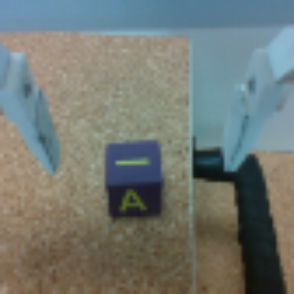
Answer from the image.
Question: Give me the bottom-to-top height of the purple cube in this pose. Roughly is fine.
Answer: I'd say 38mm.

